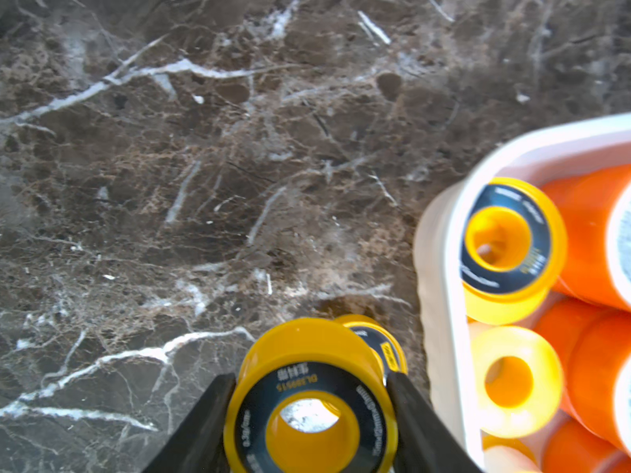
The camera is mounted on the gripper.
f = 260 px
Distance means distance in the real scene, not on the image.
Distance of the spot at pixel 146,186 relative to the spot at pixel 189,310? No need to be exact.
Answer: 3 inches
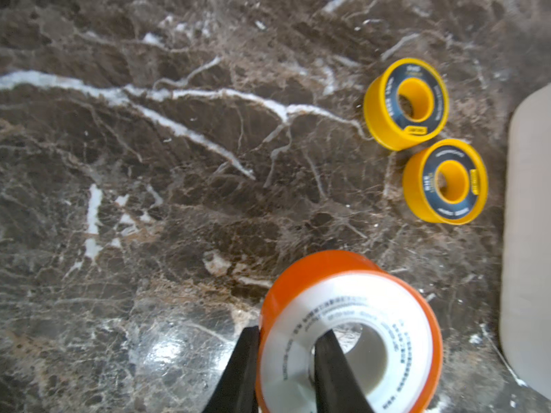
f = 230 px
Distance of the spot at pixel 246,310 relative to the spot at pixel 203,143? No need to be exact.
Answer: 4 inches
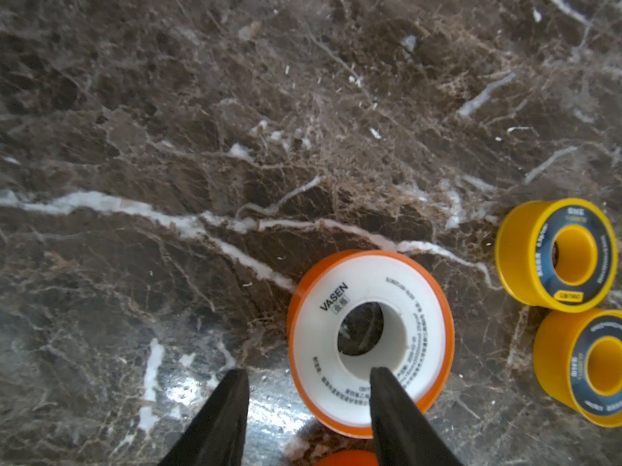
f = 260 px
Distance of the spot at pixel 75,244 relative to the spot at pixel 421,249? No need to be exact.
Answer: 6 inches
